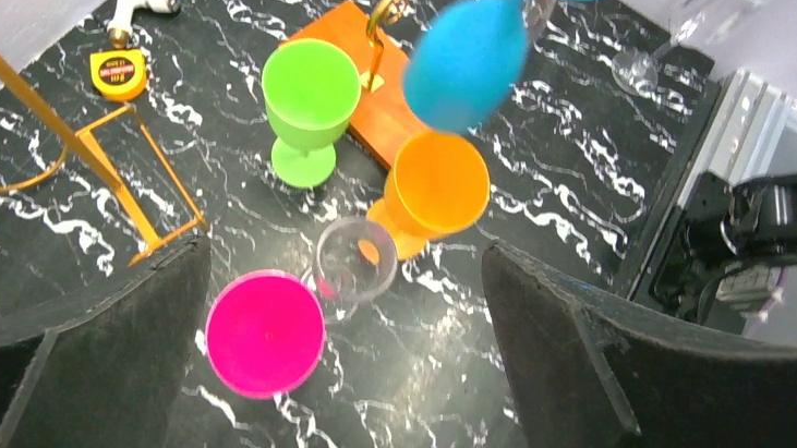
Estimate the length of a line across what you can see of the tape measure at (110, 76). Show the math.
Real span ≈ 5.9 cm
Edges: (91, 79), (145, 72)
Span in the image = √((145 − 91)² + (79 − 72)²) = 54 px
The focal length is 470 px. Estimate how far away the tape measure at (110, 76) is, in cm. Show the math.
Distance from the camera = focal length × real span / span in the image = 470 × 5.9 / 54 = 51.4 cm
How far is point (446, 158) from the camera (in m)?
0.416
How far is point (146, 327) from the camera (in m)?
0.105
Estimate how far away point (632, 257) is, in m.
0.567
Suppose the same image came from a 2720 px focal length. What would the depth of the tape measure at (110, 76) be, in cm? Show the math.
Distance from the camera = focal length × real span / span in the image = 2720 × 5.9 / 54 = 297.2 cm
